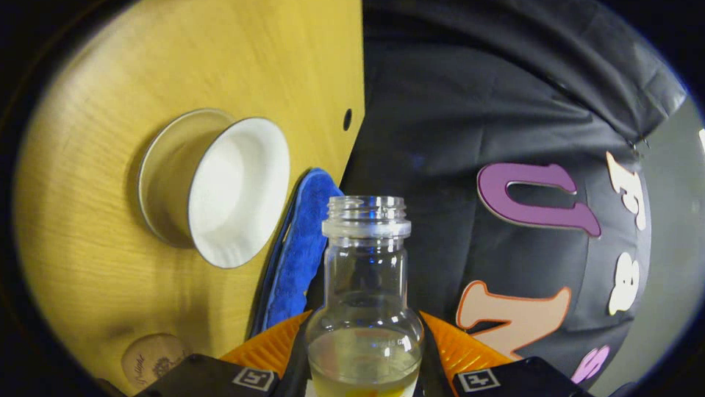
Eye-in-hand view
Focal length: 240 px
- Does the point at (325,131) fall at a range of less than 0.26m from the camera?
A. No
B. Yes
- A.
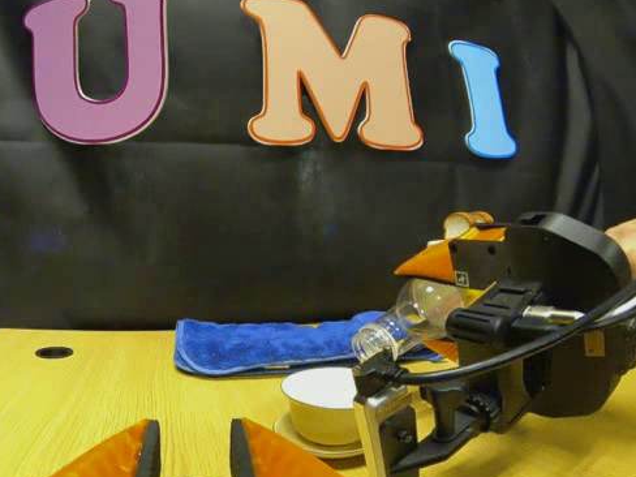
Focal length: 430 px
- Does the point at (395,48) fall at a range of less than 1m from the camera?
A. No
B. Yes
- B.
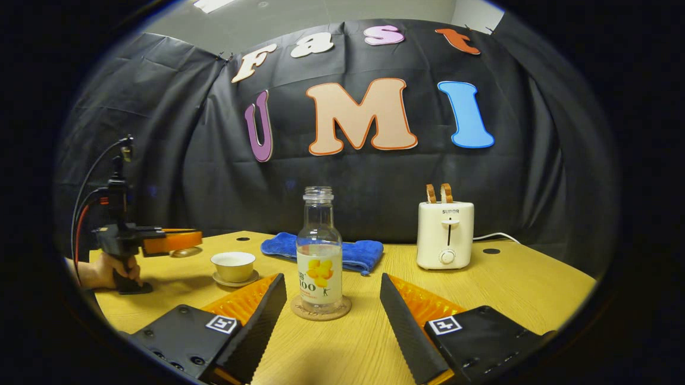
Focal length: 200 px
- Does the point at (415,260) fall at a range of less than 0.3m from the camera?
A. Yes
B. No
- B.
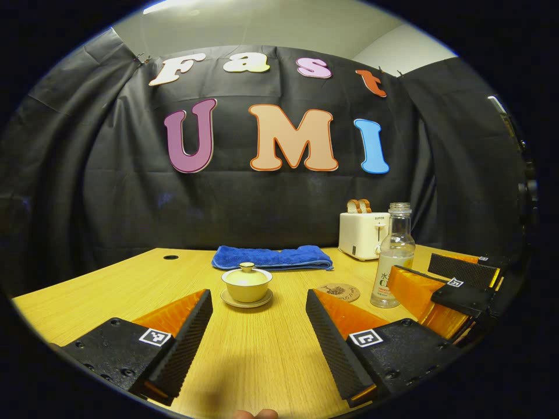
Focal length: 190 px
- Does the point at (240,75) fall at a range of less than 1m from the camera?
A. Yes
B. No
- A.
